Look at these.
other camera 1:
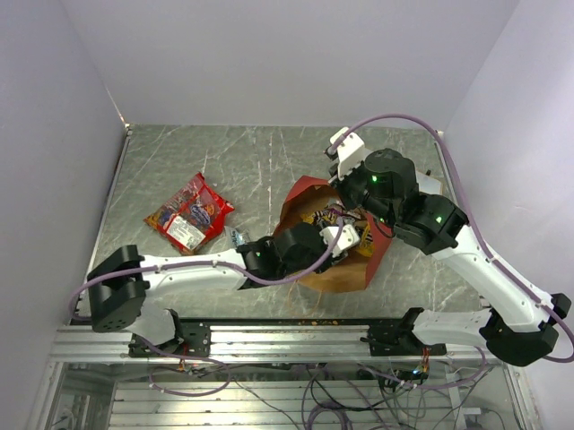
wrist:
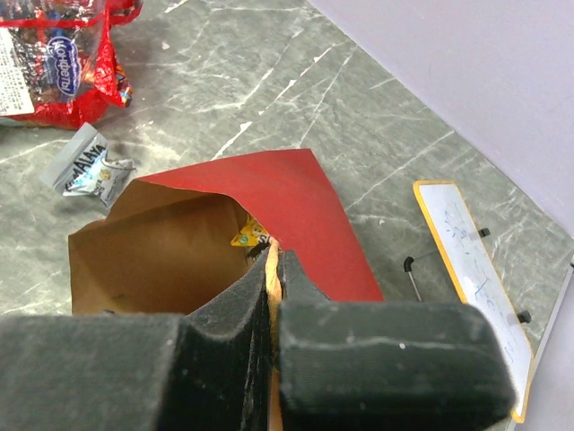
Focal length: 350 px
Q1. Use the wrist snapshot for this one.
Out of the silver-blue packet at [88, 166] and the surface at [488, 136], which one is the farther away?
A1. Farther: the surface at [488, 136]

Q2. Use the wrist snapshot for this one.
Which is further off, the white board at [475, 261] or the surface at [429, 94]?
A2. The surface at [429, 94] is the more distant one.

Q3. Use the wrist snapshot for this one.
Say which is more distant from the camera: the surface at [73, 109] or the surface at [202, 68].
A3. The surface at [202, 68] is the farther one.

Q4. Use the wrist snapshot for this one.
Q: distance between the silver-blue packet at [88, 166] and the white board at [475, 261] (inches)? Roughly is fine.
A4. Around 21 in, point to point.

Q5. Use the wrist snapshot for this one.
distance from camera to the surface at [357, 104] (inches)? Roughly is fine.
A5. Somewhere near 24 in.

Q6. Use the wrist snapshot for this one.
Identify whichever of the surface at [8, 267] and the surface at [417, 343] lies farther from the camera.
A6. It would be the surface at [8, 267].

